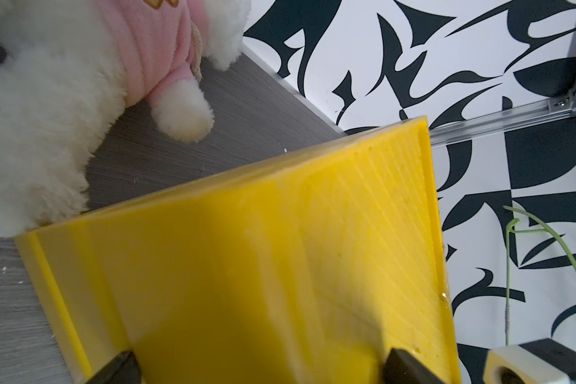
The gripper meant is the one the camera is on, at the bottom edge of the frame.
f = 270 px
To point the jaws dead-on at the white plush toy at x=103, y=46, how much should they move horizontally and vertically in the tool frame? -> left by 9.0 cm and up by 10.0 cm
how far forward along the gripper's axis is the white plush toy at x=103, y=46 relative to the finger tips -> about 11.9 cm
